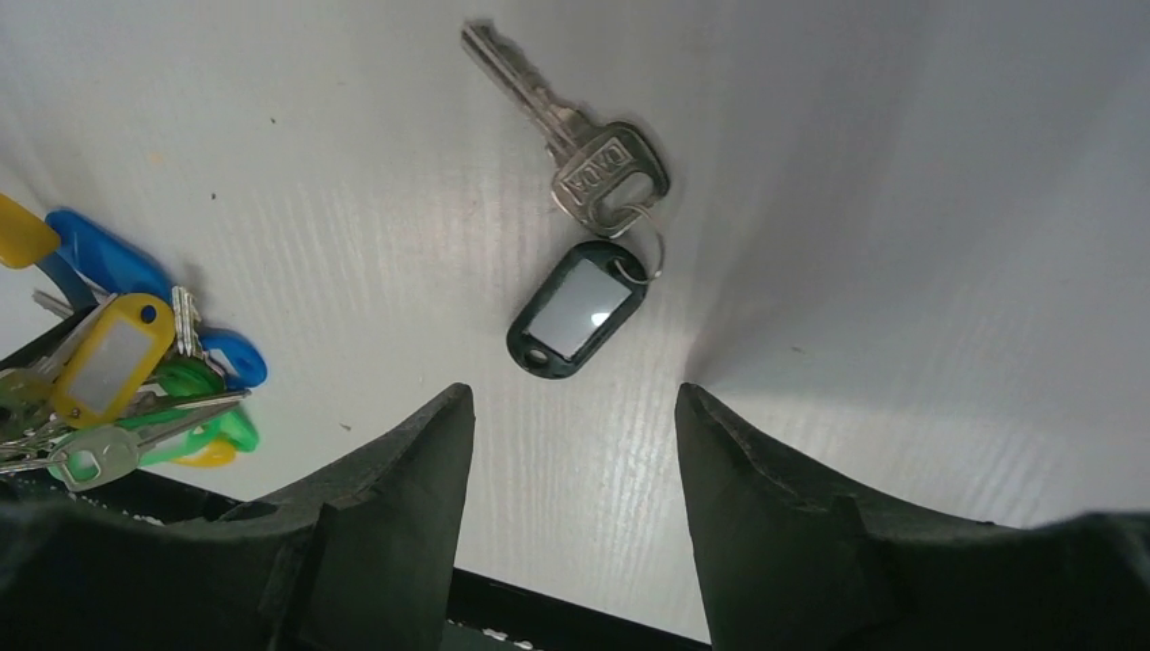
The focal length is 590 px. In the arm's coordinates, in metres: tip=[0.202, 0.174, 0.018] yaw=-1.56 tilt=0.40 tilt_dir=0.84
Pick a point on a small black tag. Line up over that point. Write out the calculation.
Small black tag: at (577, 309)
Spot straight below the gripper: (581, 374)
Error right in the image ≈ -0.002 m
Error up in the image ≈ 0.020 m
Image right, in the arm's axes = (cos(yaw), sin(yaw)) = (cos(-1.56), sin(-1.56)) = (0.011, -1.000)
Image up, in the arm's axes = (-sin(yaw), cos(yaw)) = (1.000, 0.011)
Move = error right × image right + error up × image up = -0.002 × (0.011, -1.000) + 0.020 × (1.000, 0.011) = (0.020, 0.002) m
Target = tip + move = (0.202, 0.174) + (0.020, 0.002) = (0.222, 0.176) m
Length of the move = √(0.020² + 0.002²) = 0.02010 m
Already lined up (within 0.02 m)? 0.02010 ≥ 0.02, so no
